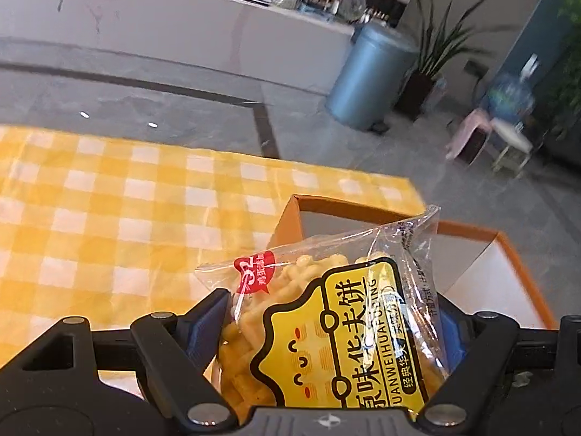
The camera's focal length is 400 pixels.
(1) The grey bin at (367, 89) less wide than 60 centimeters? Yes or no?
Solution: Yes.
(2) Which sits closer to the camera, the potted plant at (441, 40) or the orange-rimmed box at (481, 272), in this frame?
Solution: orange-rimmed box
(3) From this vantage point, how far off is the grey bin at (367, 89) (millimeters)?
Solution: 1514
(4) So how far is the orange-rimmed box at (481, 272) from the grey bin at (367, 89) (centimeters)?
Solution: 124.5
